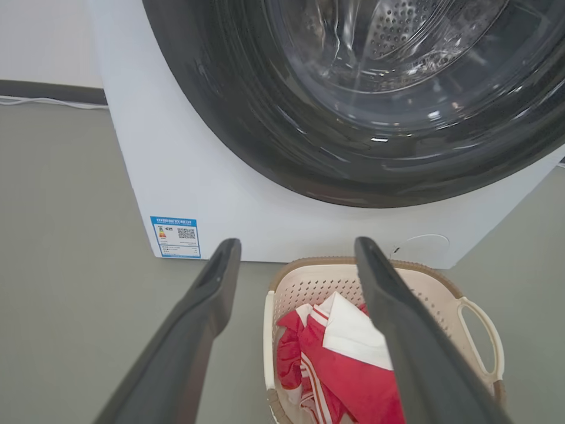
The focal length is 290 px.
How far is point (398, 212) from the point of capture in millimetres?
455

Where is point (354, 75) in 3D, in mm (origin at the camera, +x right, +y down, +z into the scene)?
(86, -164, 334)

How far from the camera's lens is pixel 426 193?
14.81 inches

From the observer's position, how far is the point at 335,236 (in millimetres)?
495

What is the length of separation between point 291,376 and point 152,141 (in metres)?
0.37

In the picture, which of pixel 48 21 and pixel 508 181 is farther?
pixel 48 21

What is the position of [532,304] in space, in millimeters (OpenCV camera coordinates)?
(554, 208, 591)

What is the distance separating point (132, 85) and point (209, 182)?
14.8 centimetres

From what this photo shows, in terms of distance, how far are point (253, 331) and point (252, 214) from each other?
0.654ft

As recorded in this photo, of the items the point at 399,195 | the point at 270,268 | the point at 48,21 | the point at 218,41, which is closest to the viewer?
the point at 218,41

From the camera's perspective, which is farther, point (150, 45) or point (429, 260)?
point (429, 260)

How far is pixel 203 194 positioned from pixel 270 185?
97 millimetres

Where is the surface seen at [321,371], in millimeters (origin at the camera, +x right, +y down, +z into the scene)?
(52, 212, 383)

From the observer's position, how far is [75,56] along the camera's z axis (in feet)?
2.88

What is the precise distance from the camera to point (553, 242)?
0.72 meters

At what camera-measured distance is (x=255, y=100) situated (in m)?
0.31

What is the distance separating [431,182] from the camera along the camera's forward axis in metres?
0.36

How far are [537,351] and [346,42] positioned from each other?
0.67m

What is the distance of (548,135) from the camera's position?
1.004 ft

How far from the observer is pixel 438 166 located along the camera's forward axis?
0.35 metres

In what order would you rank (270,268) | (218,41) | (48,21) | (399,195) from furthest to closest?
(48,21), (270,268), (399,195), (218,41)

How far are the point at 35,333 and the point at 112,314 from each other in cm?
11.1

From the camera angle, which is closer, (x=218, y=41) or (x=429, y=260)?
(x=218, y=41)
